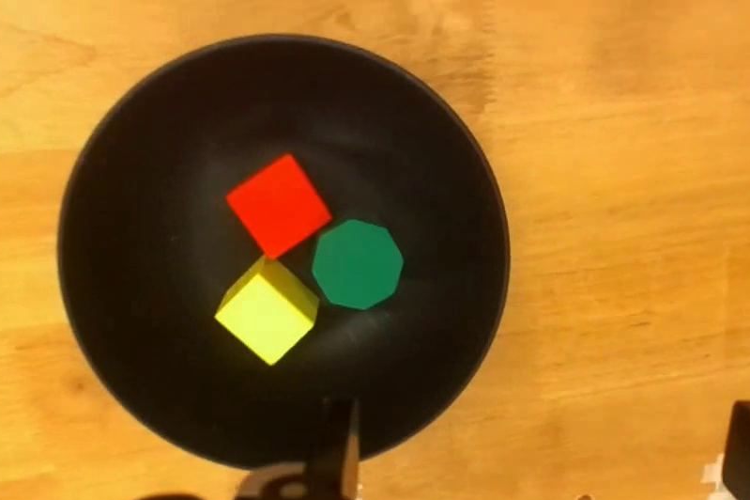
(1) How far should the jaws open to grab the solid red cube at (276, 203)? (Unit: centimeters)
Solution: Approximately 3.3 cm.
(2) Report the point-to-point distance between the black bowl at (263, 97) and the solid red cube at (276, 203). (Unit: centimeters)
Solution: 4.3 cm
